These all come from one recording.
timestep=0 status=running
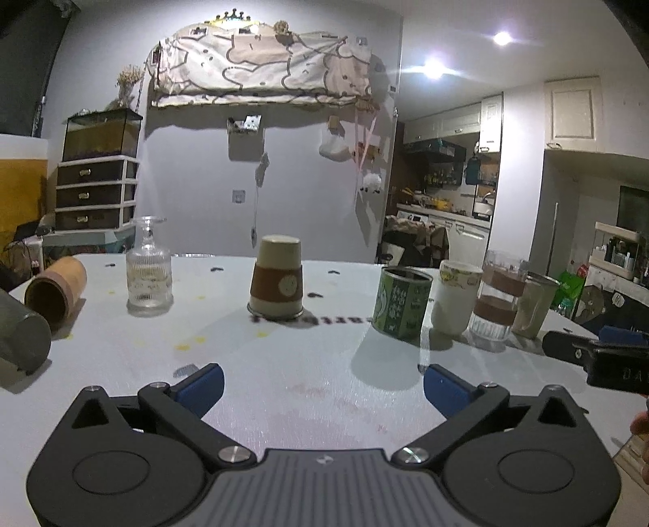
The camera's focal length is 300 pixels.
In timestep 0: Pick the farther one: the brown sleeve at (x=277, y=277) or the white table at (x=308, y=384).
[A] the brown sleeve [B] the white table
[A] the brown sleeve
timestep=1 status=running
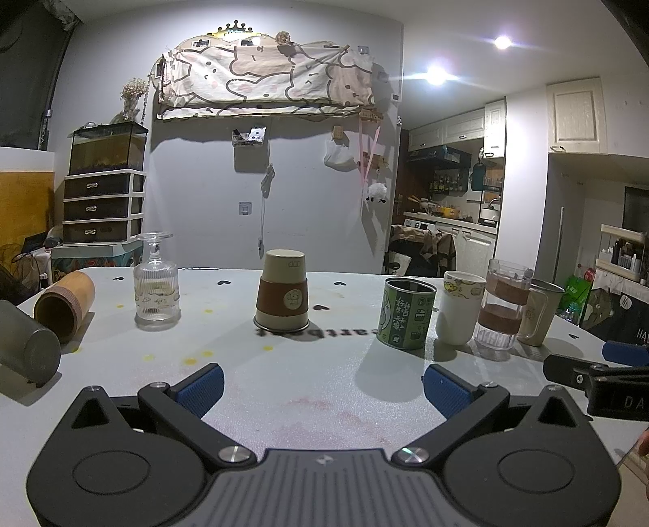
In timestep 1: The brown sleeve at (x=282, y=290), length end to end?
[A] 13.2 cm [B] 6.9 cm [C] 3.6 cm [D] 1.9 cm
[B] 6.9 cm
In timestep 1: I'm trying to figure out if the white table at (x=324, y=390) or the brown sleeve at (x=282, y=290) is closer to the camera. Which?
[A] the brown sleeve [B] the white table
[B] the white table
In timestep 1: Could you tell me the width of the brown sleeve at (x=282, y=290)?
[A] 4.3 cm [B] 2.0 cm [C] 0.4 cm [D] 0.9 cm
[A] 4.3 cm
